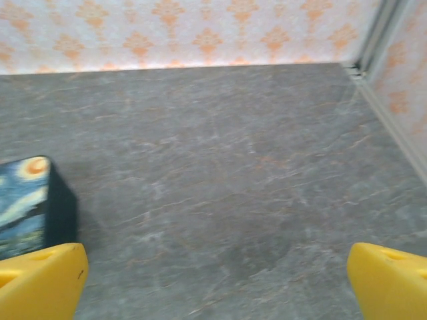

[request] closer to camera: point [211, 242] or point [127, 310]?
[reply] point [127, 310]
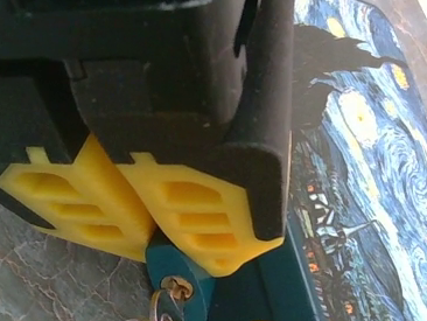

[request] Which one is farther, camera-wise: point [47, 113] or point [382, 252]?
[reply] point [382, 252]
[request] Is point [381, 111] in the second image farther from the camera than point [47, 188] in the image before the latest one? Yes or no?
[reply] no
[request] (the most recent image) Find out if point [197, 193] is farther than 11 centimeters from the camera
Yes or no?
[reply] no
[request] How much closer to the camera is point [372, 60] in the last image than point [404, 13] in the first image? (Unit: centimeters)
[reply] 27.5 centimeters
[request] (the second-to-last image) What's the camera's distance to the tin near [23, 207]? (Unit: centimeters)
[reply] ~23.8 centimeters
